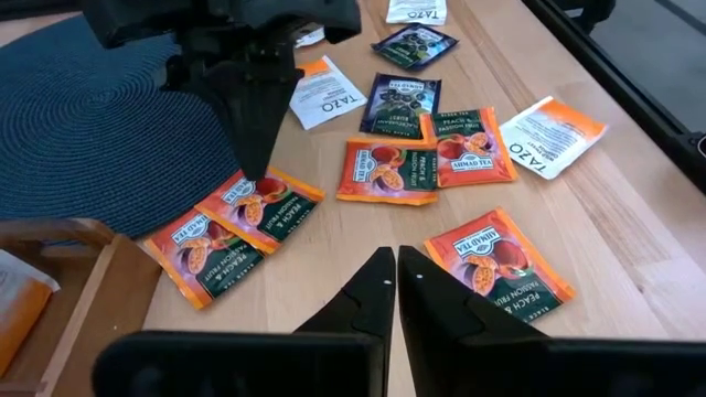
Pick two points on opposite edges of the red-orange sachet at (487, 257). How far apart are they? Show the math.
Real size ≈ 7.3 cm
Edge pixels: (460, 226), (539, 316)
Apparent size = √((539 − 460)² + (316 − 226)²) = 120 px
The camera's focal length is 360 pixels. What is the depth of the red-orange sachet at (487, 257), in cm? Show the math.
Distance = focal length × real size ÷ apparent size = 360 × 7.3 ÷ 120 = 21.9 cm
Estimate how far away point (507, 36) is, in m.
0.39
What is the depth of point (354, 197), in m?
0.27
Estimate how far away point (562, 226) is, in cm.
25.2
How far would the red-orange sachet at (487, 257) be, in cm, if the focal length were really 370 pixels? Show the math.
Distance = focal length × real size ÷ apparent size = 370 × 7.3 ÷ 120 = 22.5 cm
